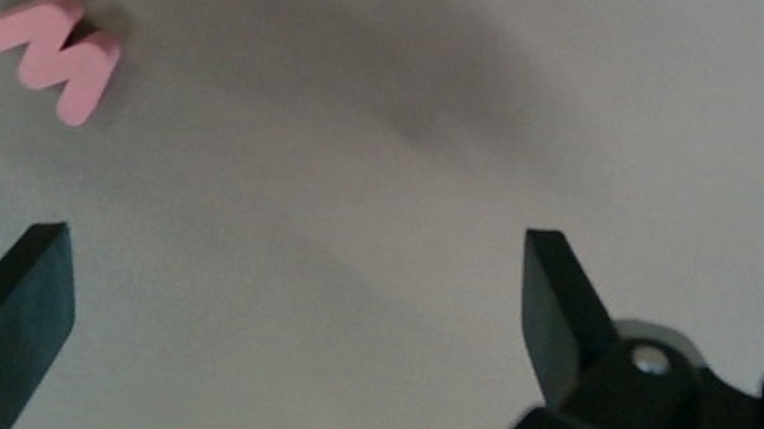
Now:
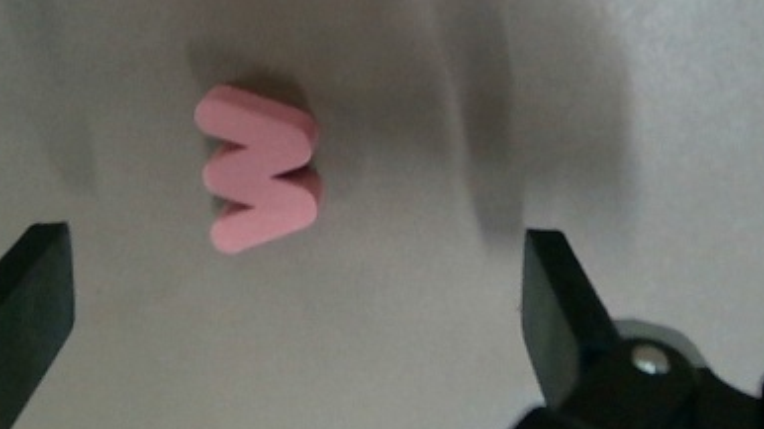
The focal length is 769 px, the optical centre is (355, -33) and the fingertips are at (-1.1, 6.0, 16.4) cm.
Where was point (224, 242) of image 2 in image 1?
[74, 117]
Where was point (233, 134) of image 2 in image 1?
[16, 39]
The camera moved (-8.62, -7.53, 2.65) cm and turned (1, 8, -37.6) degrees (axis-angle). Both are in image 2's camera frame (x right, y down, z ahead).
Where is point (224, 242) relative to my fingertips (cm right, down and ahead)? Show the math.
In image 1: (74, 117)
Lens distortion: small
With the camera's turn undone = (74, 117) rotated by (-1, -8, 37.6) degrees = (-89, -112)
Disparity in y = -112 − 242 = -354 px
Pixels from centre = -112 − (-33) = -79 px
Depth = (focal length × move down − pixels from centre × move ahead) / disparity = (769 × (-7.53) − (-79) × 2.65) / (-354) = (-5790.57 − (-209.35)) / (-354) = -5581.22 / (-354) = 15.8 cm
Right of the camera = (x − centre x) × depth / focal length = (224 − 355) × 15.8 / 769 = -2.7 cm
Down from the camera = (y − centre y) × depth / focal length = (242 − (-33)) × 15.8 / 769 = 5.7 cm
From the fingertips = (right, down, depth) − fingertips = (-2.7, 5.7, 15.8) − (-1.1, 6.0, 16.4) = (-1.6, -0.3, -0.6) cm
Between the fingers? yes
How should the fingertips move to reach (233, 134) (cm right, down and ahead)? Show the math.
In image 1: (16, 39)
Lens distortion: small
With the camera's turn undone = (16, 39) rotated by (-1, -8, 37.6) degrees = (-89, -217)
Disparity in y = -217 − 134 = -351 px
Pixels from centre = -217 − (-33) = -184 px
Depth = (focal length × move down − pixels from centre × move ahead) / disparity = (769 × (-7.53) − (-184) × 2.65) / (-351) = (-5790.57 − (-487.6)) / (-351) = -5302.97 / (-351) = 15.1 cm
Right of the camera = (x − centre x) × depth / focal length = (233 − 355) × 15.1 / 769 = -2.4 cm
Down from the camera = (y − centre y) × depth / focal length = (134 − (-33)) × 15.1 / 769 = 3.3 cm
From the fingertips = (right, down, depth) − fingertips = (-2.4, 3.3, 15.1) − (-1.1, 6.0, 16.4) = (-1.3, -2.7, -1.3) cm
Between the fingers? no
